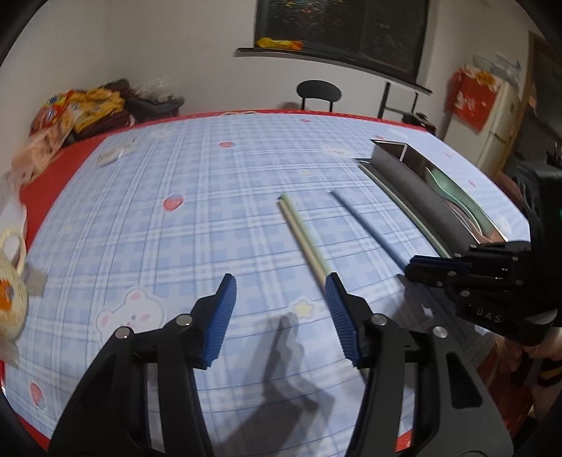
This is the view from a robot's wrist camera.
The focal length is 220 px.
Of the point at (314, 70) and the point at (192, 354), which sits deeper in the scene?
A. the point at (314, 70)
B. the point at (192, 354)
A
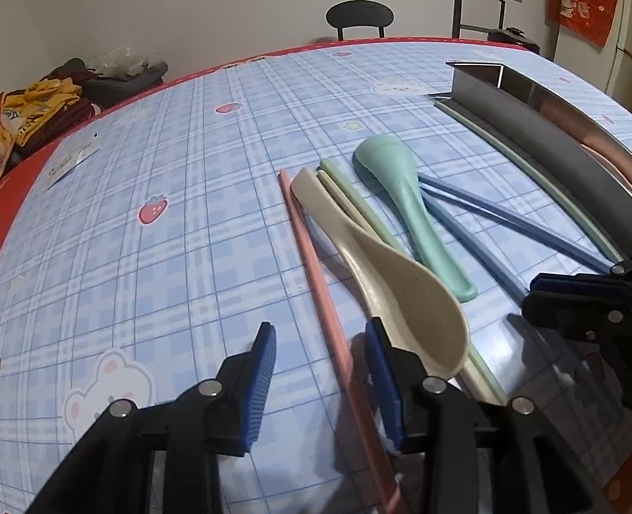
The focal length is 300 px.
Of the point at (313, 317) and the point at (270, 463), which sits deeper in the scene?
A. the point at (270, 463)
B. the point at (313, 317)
B
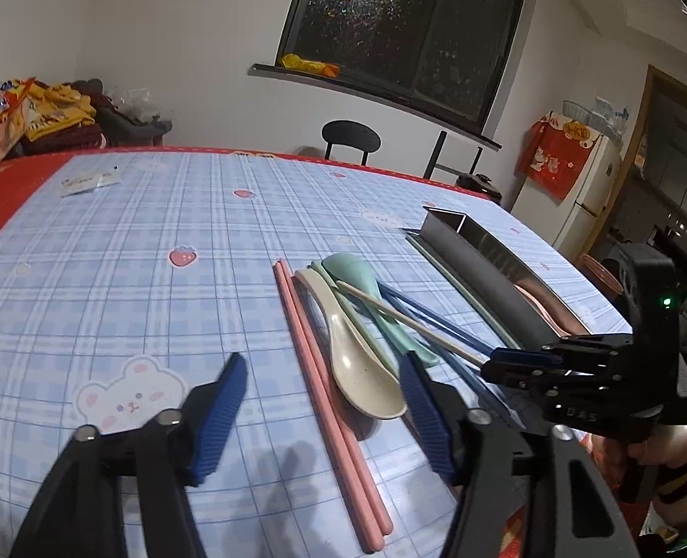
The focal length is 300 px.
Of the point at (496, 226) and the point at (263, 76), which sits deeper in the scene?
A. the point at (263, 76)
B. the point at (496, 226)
A
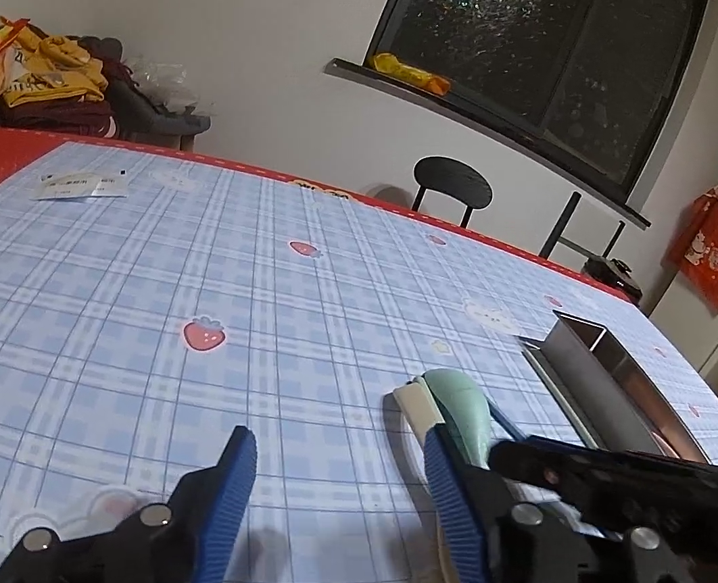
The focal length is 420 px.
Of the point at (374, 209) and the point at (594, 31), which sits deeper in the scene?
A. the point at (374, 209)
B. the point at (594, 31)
B
